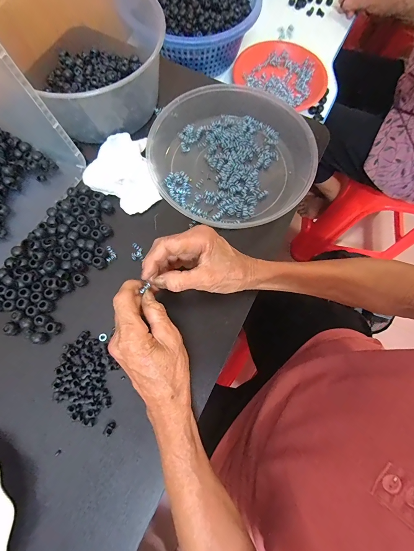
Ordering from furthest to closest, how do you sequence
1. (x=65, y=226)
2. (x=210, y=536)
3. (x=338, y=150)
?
(x=338, y=150), (x=65, y=226), (x=210, y=536)

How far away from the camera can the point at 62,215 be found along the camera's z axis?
1.159 feet

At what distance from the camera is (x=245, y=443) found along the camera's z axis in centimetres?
39.6

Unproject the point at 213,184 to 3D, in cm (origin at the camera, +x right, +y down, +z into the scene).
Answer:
(0.9, -13.2, 38.1)

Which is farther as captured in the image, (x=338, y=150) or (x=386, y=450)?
(x=338, y=150)

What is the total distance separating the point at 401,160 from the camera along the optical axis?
613 millimetres

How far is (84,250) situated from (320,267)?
11.64 inches

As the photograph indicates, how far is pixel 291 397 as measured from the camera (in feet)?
1.248

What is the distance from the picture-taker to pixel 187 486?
0.815ft

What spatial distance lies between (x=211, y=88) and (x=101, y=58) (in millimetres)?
209

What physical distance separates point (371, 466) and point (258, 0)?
771 millimetres

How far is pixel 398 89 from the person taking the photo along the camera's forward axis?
2.010 feet

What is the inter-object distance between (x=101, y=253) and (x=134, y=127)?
0.207 metres

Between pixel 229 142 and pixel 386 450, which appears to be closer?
pixel 386 450

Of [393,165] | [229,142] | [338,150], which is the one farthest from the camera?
[338,150]

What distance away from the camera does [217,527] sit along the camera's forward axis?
0.815ft

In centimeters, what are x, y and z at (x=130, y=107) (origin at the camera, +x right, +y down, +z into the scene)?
(-11.3, -25.0, 39.1)

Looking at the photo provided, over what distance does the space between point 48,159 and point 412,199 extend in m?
0.807

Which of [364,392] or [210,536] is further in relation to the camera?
[364,392]

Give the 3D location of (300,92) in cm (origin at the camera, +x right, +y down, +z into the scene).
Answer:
(20.2, -39.4, 56.6)

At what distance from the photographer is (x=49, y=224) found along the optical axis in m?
0.349

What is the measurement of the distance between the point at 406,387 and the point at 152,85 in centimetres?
50.8

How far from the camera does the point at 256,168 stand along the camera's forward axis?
0.385 metres
